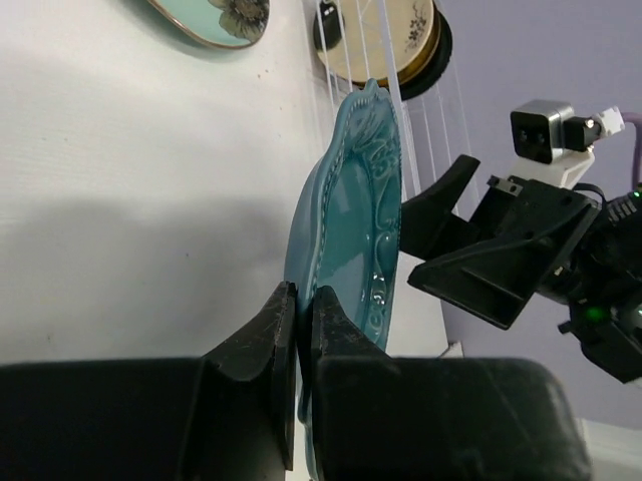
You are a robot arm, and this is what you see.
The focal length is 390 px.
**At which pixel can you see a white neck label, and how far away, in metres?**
There isn't a white neck label in this view.

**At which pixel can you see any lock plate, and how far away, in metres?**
No lock plate in view, so I can't say.

**Point to a teal plate, then give the depth in metres.**
[359, 225], 0.190 m

